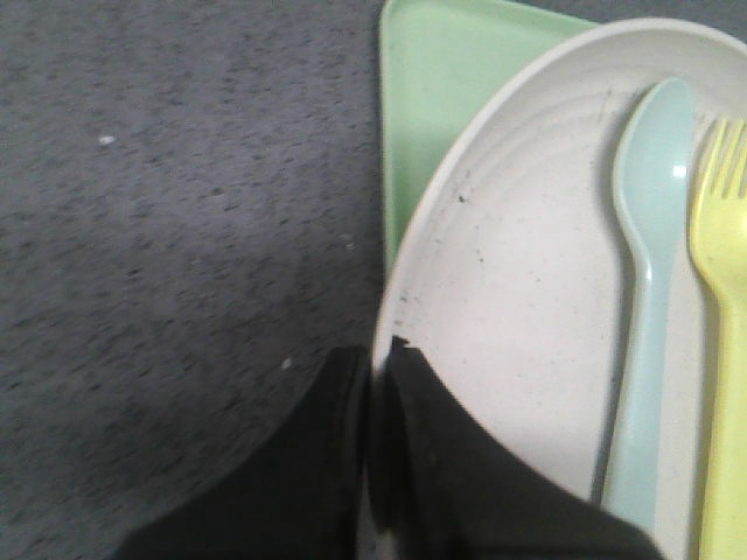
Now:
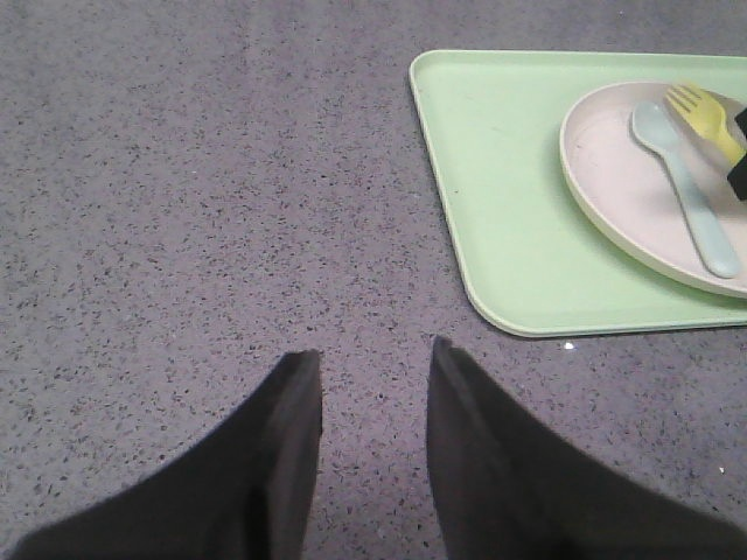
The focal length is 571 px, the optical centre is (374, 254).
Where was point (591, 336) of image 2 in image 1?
hidden
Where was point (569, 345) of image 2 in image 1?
hidden
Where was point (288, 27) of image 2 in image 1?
out of view
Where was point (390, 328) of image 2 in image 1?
hidden
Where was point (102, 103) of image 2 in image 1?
out of view
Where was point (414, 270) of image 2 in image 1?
hidden
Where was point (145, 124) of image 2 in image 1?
out of view
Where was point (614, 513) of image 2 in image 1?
on the gripper
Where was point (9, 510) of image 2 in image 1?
out of view
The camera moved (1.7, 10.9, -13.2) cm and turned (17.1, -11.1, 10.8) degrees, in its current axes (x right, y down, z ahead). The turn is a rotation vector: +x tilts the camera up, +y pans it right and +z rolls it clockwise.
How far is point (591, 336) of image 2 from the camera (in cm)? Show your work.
Match in image 1: hidden, so can't triangulate
Depth by eye ≈ 32.6 cm
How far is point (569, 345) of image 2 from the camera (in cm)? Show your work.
Match in image 1: hidden, so can't triangulate
Depth by eye ≈ 32.0 cm
